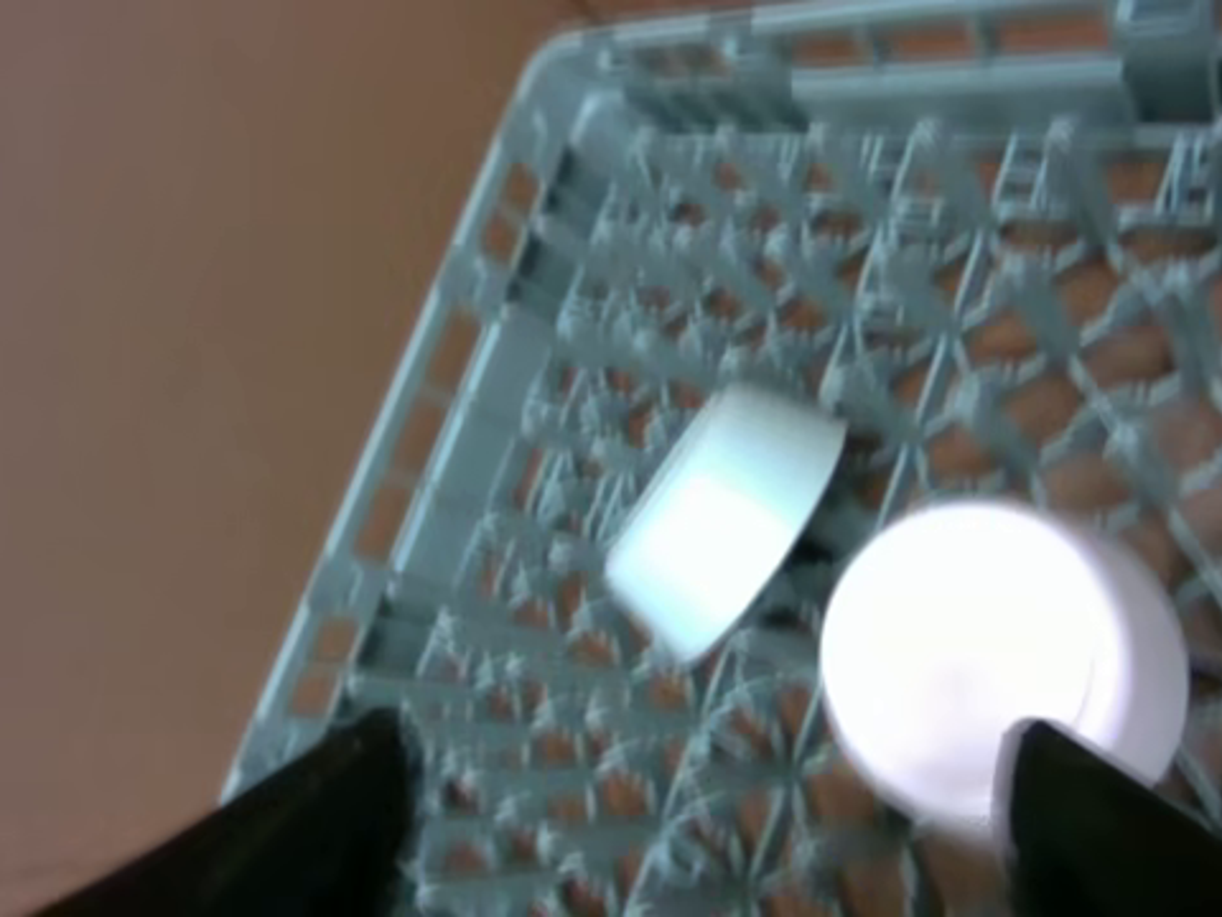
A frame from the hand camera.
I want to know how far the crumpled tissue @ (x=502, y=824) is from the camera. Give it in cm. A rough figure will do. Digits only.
Not in frame
Locate any racked cup with one point.
(x=724, y=513)
